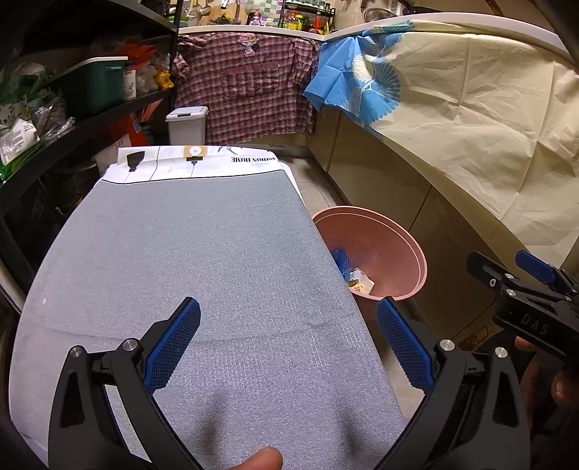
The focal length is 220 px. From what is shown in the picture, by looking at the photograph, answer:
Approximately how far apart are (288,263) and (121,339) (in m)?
0.222

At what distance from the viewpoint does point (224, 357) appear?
0.181 metres

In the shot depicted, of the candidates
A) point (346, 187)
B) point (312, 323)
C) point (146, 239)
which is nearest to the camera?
point (312, 323)

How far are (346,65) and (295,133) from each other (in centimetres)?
61.8

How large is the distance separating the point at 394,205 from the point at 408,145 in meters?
0.212

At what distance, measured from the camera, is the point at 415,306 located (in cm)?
52.1

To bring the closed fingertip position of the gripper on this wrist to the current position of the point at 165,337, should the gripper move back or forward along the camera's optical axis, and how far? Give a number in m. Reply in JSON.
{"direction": "back", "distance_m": 0.058}

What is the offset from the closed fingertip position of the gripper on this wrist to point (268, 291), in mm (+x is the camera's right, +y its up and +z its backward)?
(-24, -29, -117)

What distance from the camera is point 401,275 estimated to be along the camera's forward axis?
0.440m

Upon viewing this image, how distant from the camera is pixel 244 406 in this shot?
0.485 feet

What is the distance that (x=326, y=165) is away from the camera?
3.439 ft

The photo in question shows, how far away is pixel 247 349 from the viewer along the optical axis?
0.191m

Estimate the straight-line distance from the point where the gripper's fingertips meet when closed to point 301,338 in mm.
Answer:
103

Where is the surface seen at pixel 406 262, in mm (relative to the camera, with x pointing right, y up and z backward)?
(252, -58, -431)

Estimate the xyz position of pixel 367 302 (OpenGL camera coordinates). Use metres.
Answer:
(0.114, -0.099, -0.305)

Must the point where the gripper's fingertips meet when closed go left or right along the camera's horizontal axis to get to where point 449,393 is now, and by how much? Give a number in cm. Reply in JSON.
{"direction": "right", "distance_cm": 4.7}

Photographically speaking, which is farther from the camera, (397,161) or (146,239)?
(397,161)

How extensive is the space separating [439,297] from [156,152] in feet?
2.525

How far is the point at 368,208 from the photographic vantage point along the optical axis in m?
0.740

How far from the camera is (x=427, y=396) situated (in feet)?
0.143

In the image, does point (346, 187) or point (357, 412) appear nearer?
point (357, 412)

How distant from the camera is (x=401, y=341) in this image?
0.078m

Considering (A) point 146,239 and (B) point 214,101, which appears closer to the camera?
(A) point 146,239

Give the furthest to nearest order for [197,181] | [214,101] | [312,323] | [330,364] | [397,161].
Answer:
1. [214,101]
2. [397,161]
3. [197,181]
4. [312,323]
5. [330,364]

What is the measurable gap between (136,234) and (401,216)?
2.037 feet

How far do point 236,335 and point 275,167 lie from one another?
1.249 ft

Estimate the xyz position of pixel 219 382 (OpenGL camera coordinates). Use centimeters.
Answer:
(-6.3, -13.2, -16.0)
